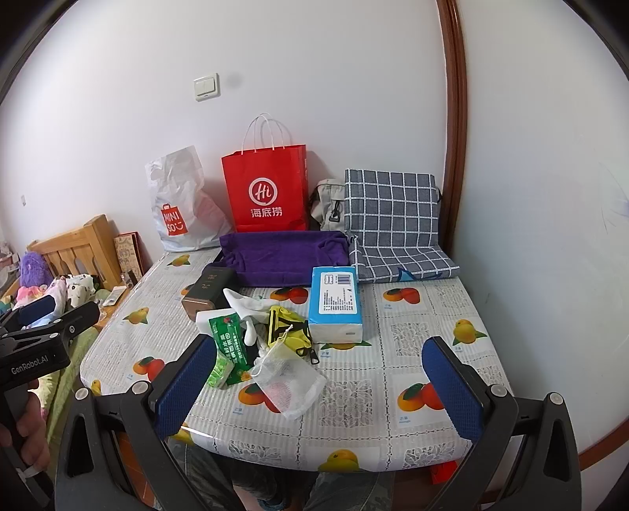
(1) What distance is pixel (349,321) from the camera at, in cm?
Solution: 38.4 centimeters
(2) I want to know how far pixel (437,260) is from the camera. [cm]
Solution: 56.5 centimeters
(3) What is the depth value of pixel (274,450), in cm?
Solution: 25.8 centimeters
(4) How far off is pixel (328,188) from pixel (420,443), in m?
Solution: 0.646 meters
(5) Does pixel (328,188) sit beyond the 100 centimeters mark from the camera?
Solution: No
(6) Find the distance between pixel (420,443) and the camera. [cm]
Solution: 24.9 centimeters
